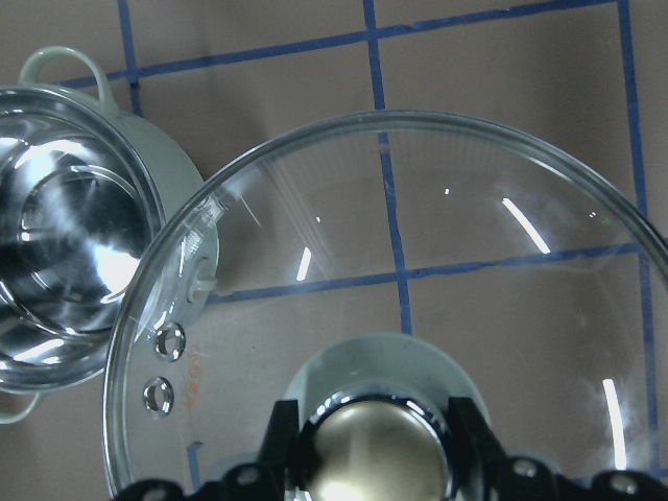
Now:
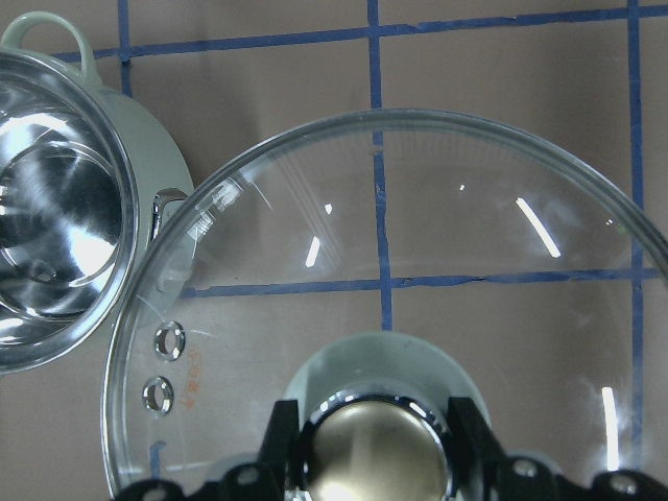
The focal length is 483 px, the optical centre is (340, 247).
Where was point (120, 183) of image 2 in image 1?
[145, 201]
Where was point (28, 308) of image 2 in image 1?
[67, 328]
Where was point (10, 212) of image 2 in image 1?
[37, 237]
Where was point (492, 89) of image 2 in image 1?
[490, 81]
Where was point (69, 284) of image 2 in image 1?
[100, 301]
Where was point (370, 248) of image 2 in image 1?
[383, 244]
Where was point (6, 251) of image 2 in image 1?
[36, 274]
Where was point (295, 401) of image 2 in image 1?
moved
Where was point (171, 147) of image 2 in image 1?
[187, 163]
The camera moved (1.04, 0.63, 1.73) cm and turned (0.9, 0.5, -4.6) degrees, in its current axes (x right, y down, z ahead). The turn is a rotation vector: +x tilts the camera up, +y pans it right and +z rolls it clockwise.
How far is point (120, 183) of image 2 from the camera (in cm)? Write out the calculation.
In image 1: (145, 201)
Lens distortion: small
Without the rotation = (145, 201) rotated by (-0.9, -0.5, 4.6) degrees = (144, 193)
Shift in x = 144 − 120 = 24 px
Pixels from centre = 144 − 340 = -196 px
Depth = (focal length × move right − pixels from centre × move ahead) / shift = (483 × 1.04 − (-196) × 1.73) / 24 = (502.32 − (-339.08)) / 24 = 841.4 / 24 = 35.1 cm
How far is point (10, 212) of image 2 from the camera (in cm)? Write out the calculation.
In image 1: (37, 237)
Lens distortion: small
Without the rotation = (37, 237) rotated by (-0.9, -0.5, 4.6) degrees = (33, 220)
Shift in x = 33 − 10 = 23 px
Pixels from centre = 33 − 340 = -307 px
Depth = (focal length × move right − pixels from centre × move ahead) / shift = (483 × 1.04 − (-307) × 1.73) / 23 = (502.32 − (-531.11)) / 23 = 1033.43 / 23 = 44.9 cm
